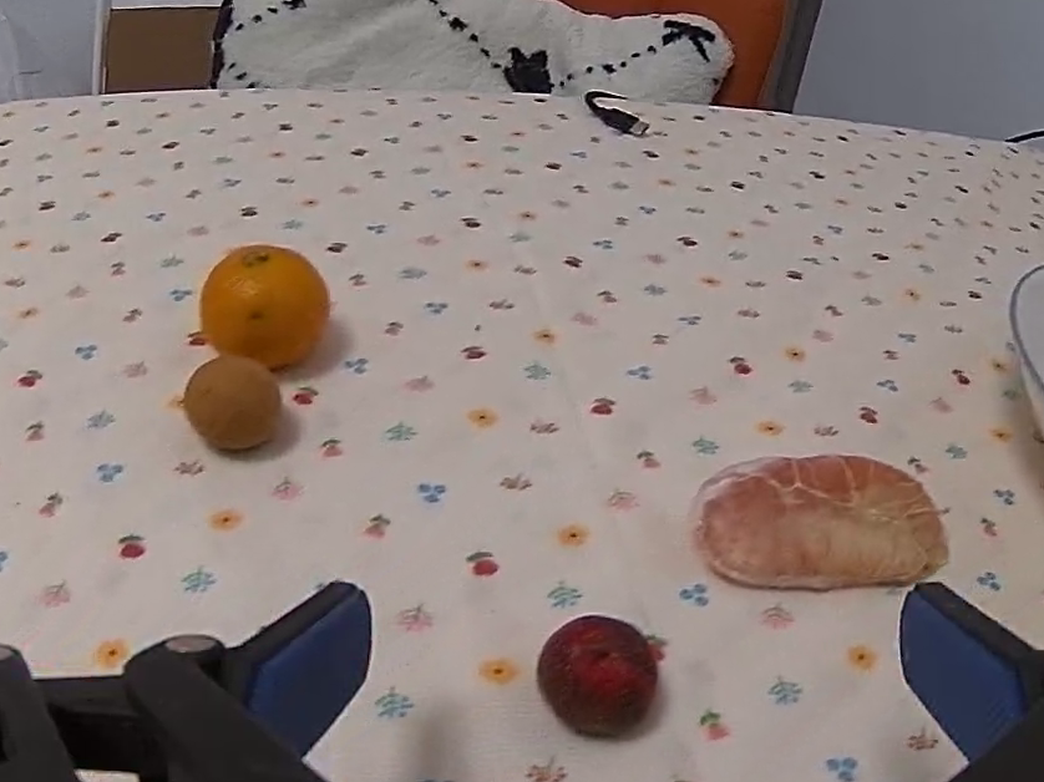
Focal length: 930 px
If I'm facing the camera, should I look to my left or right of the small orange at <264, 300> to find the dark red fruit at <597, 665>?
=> left
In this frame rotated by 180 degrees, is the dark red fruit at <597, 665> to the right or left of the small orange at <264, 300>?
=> left
